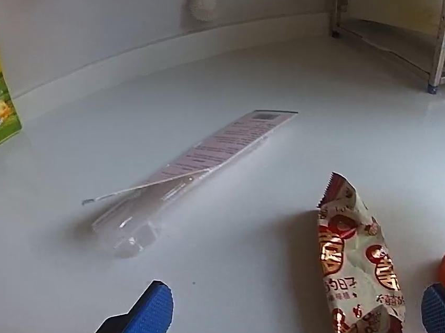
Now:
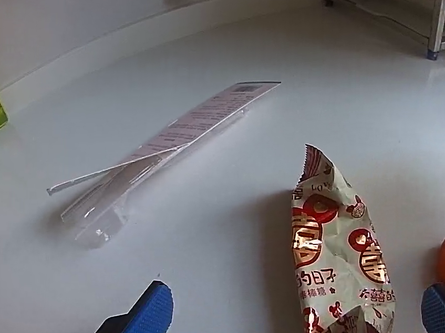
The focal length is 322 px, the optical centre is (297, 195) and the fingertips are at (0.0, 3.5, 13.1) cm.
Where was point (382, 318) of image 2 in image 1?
[395, 317]
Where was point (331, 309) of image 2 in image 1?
[354, 310]
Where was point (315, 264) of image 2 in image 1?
[340, 273]
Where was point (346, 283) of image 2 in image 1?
[365, 290]
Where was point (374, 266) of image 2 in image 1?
[387, 275]
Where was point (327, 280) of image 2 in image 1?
[350, 286]
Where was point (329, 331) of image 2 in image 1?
[356, 326]
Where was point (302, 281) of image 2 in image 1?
[330, 287]
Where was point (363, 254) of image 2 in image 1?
[378, 266]
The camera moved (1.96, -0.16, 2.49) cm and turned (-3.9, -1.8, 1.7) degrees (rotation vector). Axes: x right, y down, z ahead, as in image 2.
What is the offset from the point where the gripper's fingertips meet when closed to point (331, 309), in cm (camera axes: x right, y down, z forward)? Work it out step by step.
Same point in image 1: (354, 310)
Lens distortion: small
With the camera's turn undone = (354, 310) rotated by (3.9, 1.8, -1.7) degrees = (366, 285)
Disparity in x = 366 − 331 = 35 px
Pixels from centre = 366 − 297 = 69 px
Depth = (focal length × move right − pixels from centre × move ahead) / disparity = (322 × 1.96 − 69 × 2.49) / 35 = (631.12 − 171.81) / 35 = 459.31 / 35 = 13.1 cm
Right of the camera ≈ 1.5 cm
Down from the camera ≈ 4.9 cm
Offset = (right, down, depth) − fingertips = (1.5, 4.9, 13.1) − (0.0, 3.5, 13.1) = (1.5, 1.4, 0.0) cm
Would the fingertips close on that exact spot? maybe
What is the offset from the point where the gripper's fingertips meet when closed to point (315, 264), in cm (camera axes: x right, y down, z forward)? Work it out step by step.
Same point in image 1: (340, 273)
Lens distortion: small
With the camera's turn undone = (340, 273) rotated by (3.9, 1.8, -1.7) degrees = (352, 249)
Disparity in x = 352 − 315 = 37 px
Pixels from centre = 352 − 297 = 55 px
Depth = (focal length × move right − pixels from centre × move ahead) / disparity = (322 × 1.96 − 55 × 2.49) / 37 = (631.12 − 136.95) / 37 = 494.17 / 37 = 13.4 cm
Right of the camera = (x − centre x) × depth / focal length = (315 − 297) × 13.4 / 322 = 0.7 cm
Down from the camera = (y − centre y) × depth / focal length = (264 − 195) × 13.4 / 322 = 2.9 cm
Offset = (right, down, depth) − fingertips = (0.7, 2.9, 13.4) − (0.0, 3.5, 13.1) = (0.7, -0.6, 0.3) cm
Would the fingertips close on that exact spot? yes
